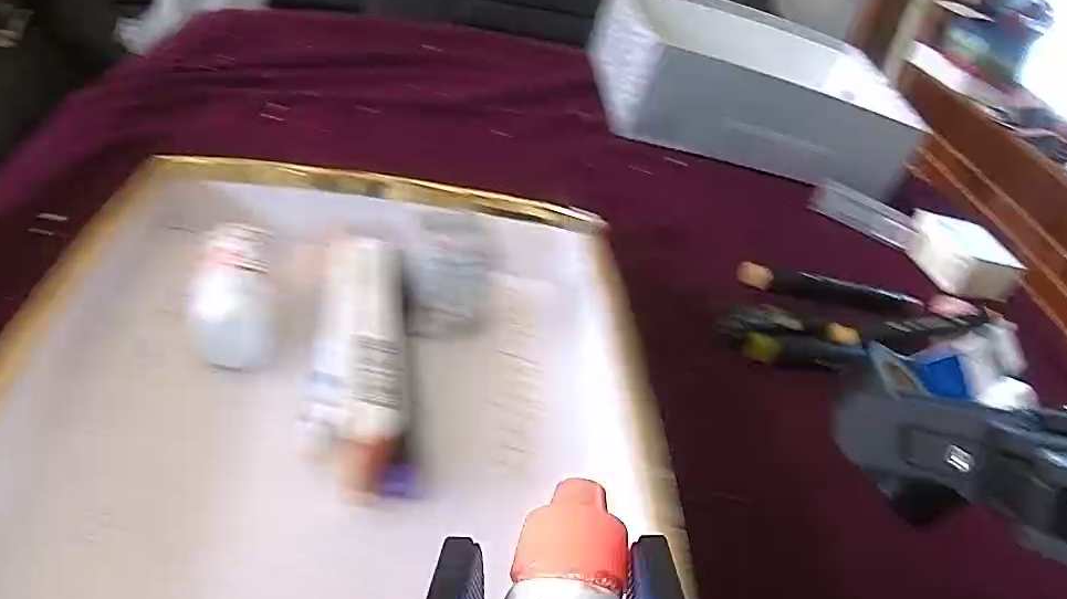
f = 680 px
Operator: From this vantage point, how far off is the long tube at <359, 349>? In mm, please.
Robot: approx. 232 millimeters
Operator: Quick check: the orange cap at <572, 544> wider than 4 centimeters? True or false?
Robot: false
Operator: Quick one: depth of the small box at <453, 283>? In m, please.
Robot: approx. 0.279 meters
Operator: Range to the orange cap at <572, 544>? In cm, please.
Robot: approx. 11.0 centimeters
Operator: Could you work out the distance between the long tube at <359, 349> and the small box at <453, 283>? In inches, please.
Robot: approx. 2.4 inches
